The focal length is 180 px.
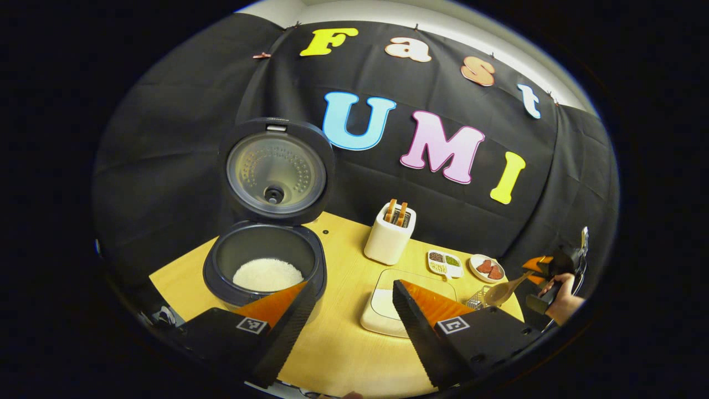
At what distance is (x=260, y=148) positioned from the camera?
273 millimetres

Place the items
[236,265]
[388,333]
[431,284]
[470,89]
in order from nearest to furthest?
[388,333] < [236,265] < [431,284] < [470,89]

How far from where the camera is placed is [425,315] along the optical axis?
79 millimetres

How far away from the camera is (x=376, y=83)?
25.50 inches

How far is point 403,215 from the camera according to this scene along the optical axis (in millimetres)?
540

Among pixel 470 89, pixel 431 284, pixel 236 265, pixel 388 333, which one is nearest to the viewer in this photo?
pixel 388 333

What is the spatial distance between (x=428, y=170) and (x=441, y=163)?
7.2 centimetres

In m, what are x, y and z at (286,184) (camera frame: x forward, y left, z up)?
(0.345, 0.139, 0.043)

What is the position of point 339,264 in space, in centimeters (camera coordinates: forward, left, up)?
(53.2, 4.6, -22.3)

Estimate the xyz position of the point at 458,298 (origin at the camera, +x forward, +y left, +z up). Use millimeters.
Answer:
(424, -346, -356)

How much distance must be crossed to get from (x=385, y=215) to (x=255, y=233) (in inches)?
16.10

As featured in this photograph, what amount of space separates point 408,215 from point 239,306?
1.996 feet

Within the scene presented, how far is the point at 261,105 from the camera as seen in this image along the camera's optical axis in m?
0.74

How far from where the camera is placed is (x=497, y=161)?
0.63 meters

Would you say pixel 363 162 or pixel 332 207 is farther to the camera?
pixel 332 207

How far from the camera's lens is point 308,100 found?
29.02 inches

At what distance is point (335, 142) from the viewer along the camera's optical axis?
78.8cm

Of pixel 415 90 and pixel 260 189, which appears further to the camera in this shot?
pixel 415 90

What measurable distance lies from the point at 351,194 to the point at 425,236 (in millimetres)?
446

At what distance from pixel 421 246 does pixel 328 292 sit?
1.610 ft

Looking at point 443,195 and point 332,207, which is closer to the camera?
point 443,195

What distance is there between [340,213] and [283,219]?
0.53 metres

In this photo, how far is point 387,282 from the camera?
476mm
